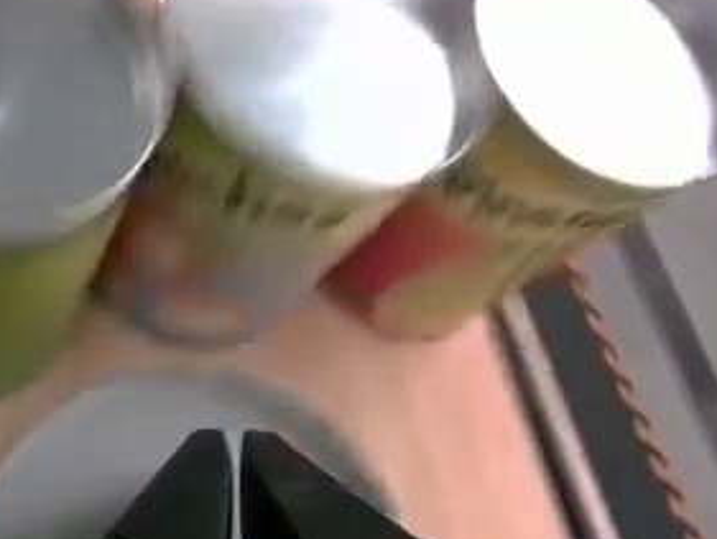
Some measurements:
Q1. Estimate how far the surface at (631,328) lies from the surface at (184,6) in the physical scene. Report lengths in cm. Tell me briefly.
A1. About 143.4 centimetres.

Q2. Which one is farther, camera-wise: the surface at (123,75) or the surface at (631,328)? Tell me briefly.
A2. I'd go with the surface at (631,328).

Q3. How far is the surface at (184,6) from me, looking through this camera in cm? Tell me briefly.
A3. Somewhere near 13.8 centimetres.

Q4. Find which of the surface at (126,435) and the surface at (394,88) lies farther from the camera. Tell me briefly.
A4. The surface at (126,435) is the more distant one.

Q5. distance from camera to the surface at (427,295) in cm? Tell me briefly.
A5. I'd estimate 22.6 centimetres.

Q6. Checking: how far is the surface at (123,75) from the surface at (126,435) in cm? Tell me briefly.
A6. About 9.9 centimetres, straight-line.

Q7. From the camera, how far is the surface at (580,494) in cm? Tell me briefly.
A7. Approximately 25.5 centimetres.

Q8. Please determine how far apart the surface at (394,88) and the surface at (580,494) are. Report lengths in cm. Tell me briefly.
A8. Approximately 15.1 centimetres.

